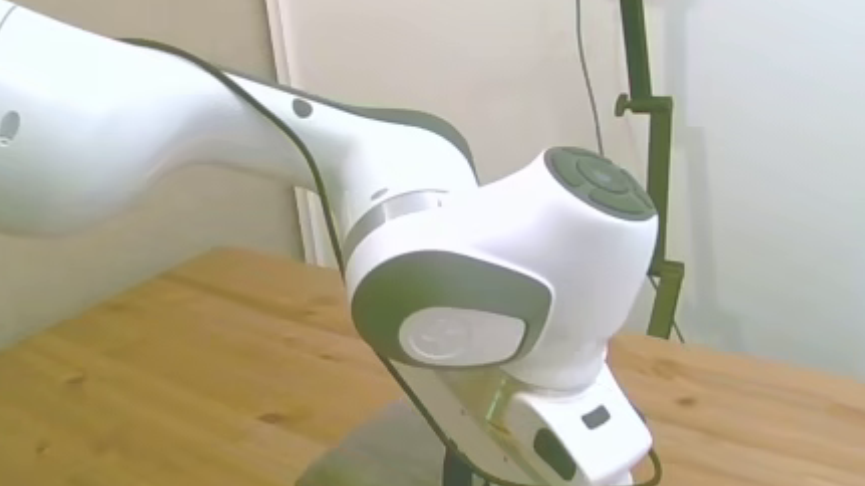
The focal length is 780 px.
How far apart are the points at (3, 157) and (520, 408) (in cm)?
33.1
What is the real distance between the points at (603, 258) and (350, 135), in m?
0.171
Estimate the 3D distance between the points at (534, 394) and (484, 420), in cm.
8.1
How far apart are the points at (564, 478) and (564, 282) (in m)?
0.139
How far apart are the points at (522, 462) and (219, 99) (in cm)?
31.2
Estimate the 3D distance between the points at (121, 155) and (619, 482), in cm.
35.8
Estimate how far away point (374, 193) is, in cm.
46.1
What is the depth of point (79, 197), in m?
0.357
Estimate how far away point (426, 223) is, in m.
0.423
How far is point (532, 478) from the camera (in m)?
0.517
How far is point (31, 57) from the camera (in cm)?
34.4
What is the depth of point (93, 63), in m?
0.364
